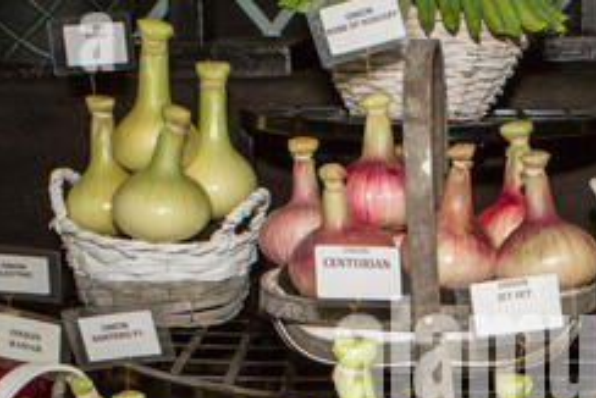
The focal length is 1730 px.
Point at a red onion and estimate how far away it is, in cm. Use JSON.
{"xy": [548, 235], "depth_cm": 132.4}
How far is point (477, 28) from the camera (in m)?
1.372
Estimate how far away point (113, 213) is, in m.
1.422
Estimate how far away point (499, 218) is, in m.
1.416
